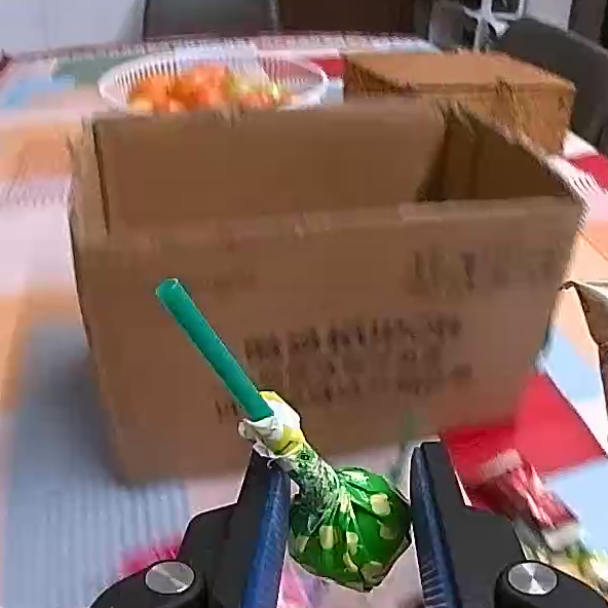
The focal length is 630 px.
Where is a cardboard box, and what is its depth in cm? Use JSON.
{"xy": [376, 254], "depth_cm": 25.9}
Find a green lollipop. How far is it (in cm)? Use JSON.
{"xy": [347, 518], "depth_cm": 11.2}
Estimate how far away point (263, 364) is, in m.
0.28
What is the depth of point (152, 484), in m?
0.31
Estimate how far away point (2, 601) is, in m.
0.24
